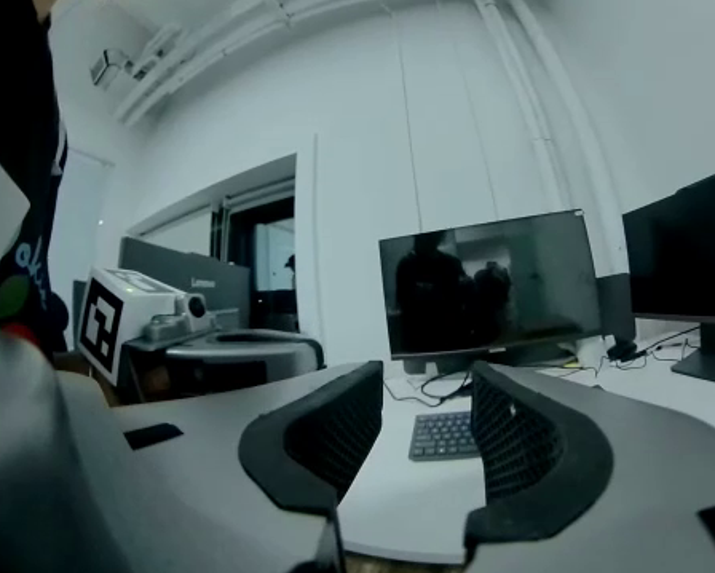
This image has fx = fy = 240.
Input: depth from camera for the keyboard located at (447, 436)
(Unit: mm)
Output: Estimated at 409 mm.
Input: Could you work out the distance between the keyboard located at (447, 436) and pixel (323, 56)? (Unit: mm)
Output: Looks like 1853 mm.
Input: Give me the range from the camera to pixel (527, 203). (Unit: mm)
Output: It's 716 mm away.
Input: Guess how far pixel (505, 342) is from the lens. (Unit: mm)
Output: The depth is 566 mm.
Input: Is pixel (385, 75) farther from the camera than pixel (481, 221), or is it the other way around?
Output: Pixel (385, 75) is the farther one.
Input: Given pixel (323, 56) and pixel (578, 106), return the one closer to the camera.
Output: Pixel (578, 106).
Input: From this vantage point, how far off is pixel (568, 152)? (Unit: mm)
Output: Somewhere near 618 mm.
